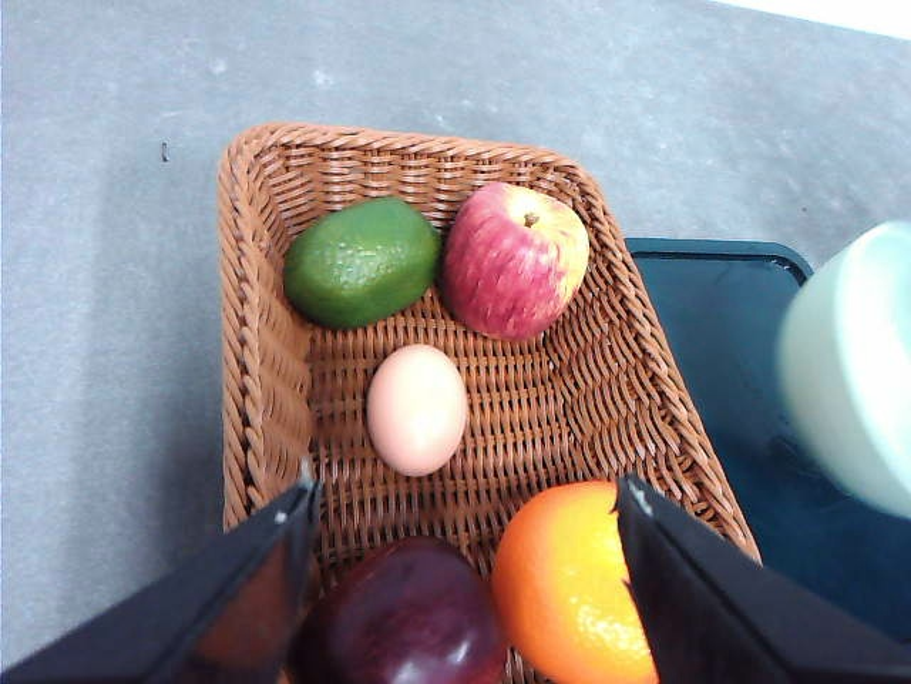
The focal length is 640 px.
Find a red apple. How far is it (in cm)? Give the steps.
Location: (517, 248)
Opposite edges: (485, 332), (540, 195)
Apparent size = sqrt((540 - 485)^2 + (332 - 195)^2) = 148 px
Real size: about 7.4 cm
Depth = focal length * real size / apparent size = 640 * 7.4 / 148 = 32.0 cm
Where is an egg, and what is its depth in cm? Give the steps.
Location: (416, 395)
Opposite edges: (417, 345), (417, 475)
Apparent size = 475 - 345 = 130 px
Real size: about 5.7 cm
Depth = focal length * real size / apparent size = 640 * 5.7 / 130 = 28.1 cm
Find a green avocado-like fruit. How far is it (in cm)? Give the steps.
Location: (365, 260)
Opposite edges: (291, 298), (431, 228)
Apparent size = sqrt((431 - 291)^2 + (298 - 228)^2) = 157 px
Real size: about 7.3 cm
Depth = focal length * real size / apparent size = 640 * 7.3 / 157 = 29.8 cm
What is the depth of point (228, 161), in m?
0.295
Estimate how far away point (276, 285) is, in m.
0.295
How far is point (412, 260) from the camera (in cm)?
30.1
